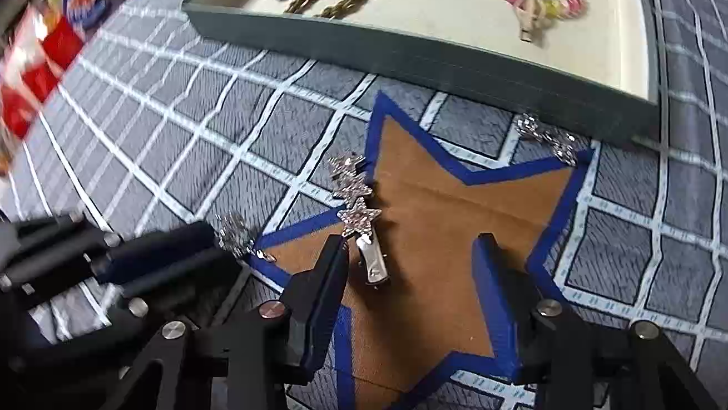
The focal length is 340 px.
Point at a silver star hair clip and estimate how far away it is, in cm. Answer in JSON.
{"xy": [357, 210], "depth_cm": 13.3}
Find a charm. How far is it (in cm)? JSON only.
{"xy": [234, 232], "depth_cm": 13.9}
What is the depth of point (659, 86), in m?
0.16
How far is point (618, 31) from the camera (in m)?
0.18
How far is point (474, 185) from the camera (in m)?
0.14
